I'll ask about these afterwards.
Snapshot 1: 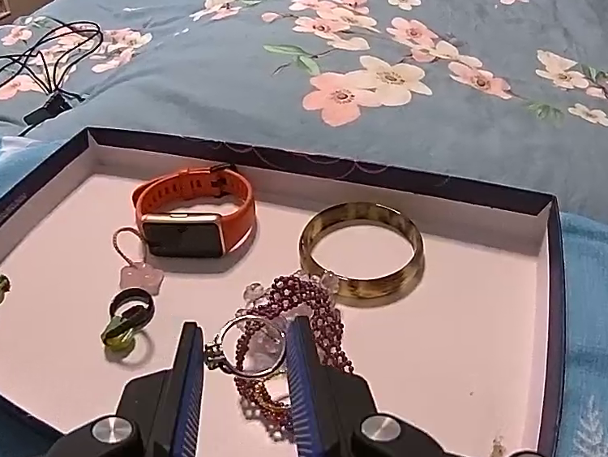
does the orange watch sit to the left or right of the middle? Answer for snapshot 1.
left
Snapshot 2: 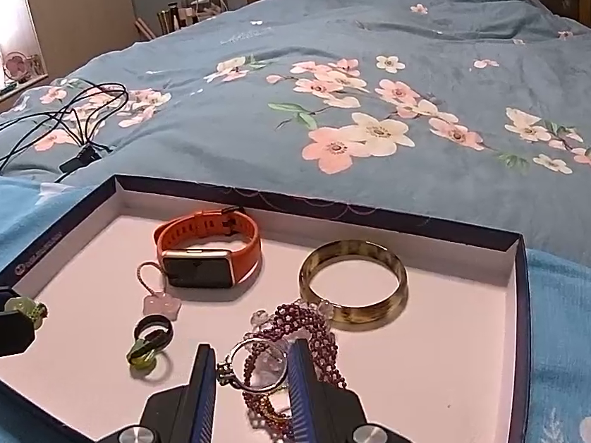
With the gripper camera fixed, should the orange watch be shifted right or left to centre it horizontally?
right
